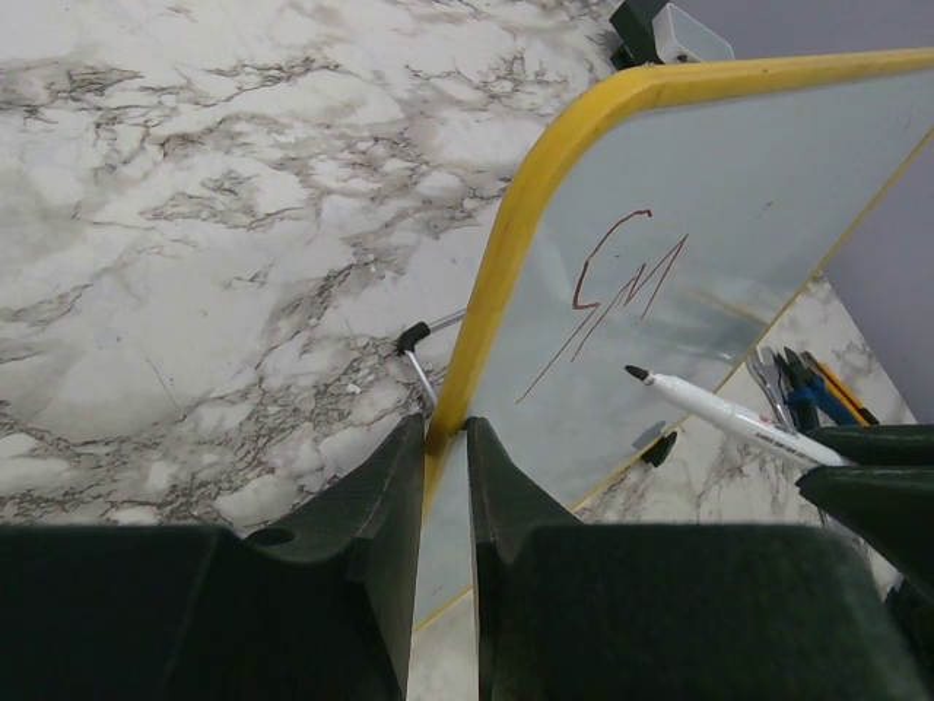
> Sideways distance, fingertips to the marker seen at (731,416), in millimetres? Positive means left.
-85
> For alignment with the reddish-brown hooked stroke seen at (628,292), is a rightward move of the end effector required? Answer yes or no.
yes
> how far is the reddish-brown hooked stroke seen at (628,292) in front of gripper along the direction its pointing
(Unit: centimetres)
3.6
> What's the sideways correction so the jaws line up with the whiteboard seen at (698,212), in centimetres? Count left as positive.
-6.8
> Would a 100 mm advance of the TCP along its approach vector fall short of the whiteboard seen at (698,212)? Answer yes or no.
no
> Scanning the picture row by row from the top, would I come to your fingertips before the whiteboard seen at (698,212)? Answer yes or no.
no
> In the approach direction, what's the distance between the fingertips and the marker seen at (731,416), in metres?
0.015
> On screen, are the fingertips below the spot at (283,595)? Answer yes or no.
no
